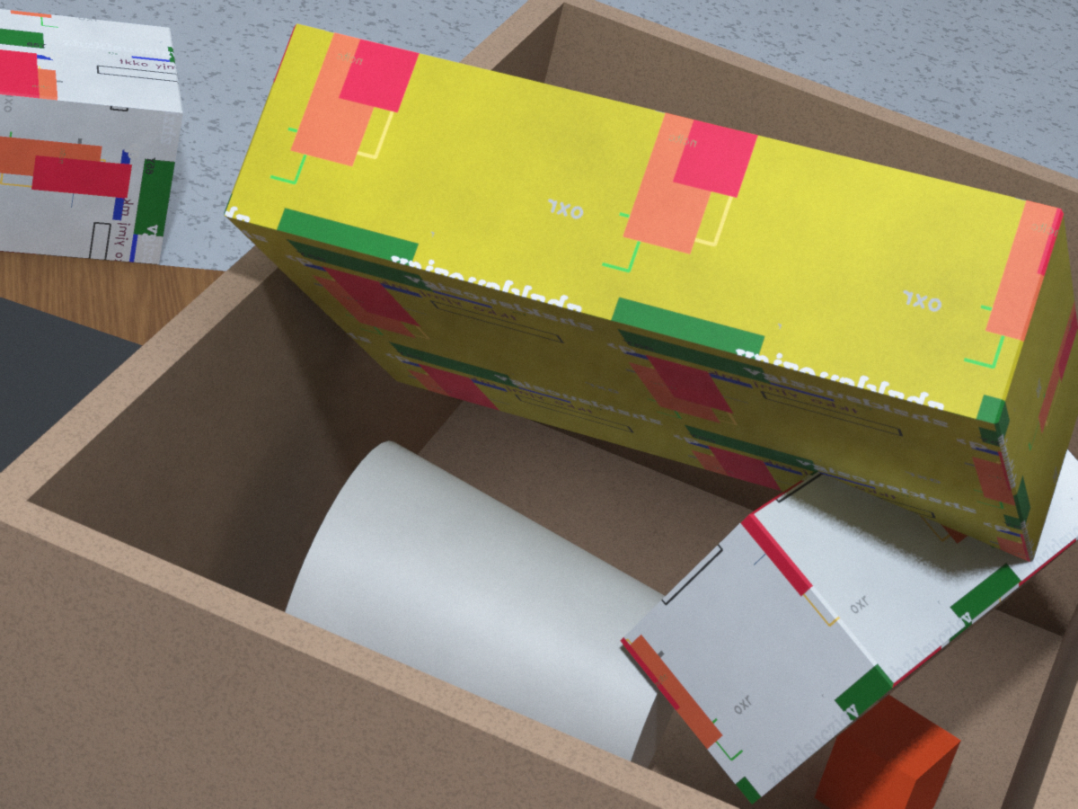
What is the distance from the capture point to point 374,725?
582 mm

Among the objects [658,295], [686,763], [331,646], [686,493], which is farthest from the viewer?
[686,493]

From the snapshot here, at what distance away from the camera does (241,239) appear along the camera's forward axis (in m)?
1.05

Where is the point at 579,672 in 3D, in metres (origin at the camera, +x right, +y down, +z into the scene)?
(0.012, 0.078, 0.757)

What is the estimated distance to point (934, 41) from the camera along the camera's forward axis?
4.507 ft

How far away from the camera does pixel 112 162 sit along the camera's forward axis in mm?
991

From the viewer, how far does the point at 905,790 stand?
81.3 centimetres

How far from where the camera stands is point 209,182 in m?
1.09

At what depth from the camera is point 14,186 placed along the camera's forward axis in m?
0.99

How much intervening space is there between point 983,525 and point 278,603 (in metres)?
0.24

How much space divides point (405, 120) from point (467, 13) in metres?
0.63

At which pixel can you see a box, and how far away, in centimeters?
(674, 281), 63.1 centimeters

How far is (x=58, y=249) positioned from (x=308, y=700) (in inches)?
18.17

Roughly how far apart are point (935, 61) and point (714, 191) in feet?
2.45

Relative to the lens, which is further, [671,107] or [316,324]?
[671,107]

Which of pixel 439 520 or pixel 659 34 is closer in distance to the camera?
pixel 439 520

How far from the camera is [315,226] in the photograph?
2.157 ft

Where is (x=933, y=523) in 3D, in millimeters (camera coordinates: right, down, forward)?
(113, 34, 738)
